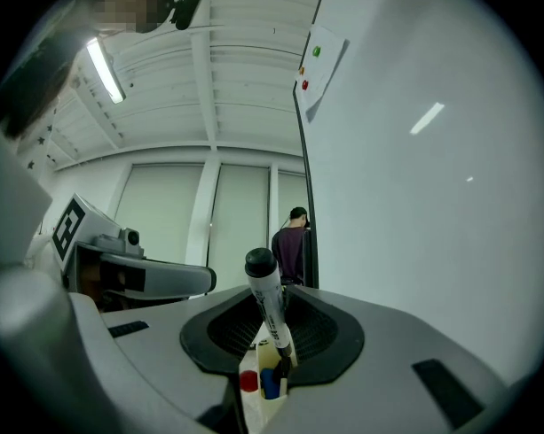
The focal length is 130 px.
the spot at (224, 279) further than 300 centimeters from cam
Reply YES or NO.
NO
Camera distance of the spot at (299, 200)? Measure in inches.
84.2 inches
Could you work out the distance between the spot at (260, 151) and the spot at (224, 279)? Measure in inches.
78.5 inches
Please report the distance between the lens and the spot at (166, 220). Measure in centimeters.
170.5 centimeters
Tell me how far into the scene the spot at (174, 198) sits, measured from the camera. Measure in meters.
1.788 meters
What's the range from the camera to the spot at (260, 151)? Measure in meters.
1.989 meters
